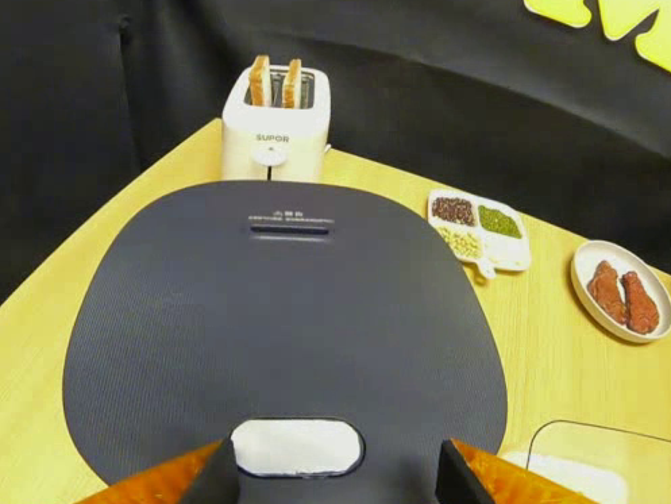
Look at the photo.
Measured from the camera, the spot at column 420, row 442 is 167 millimeters away.
The spot at column 434, row 138 sits 719 millimeters from the camera.
The rice cooker located at column 285, row 346 and the spot at column 70, row 495 sit about 261 millimeters from each other.
Between the rice cooker located at column 285, row 346 and the spot at column 566, row 115, the one more in the foreground is the rice cooker located at column 285, row 346.
Between the spot at column 450, row 191 and the spot at column 496, row 466, the one that comes first in depth is the spot at column 496, row 466.
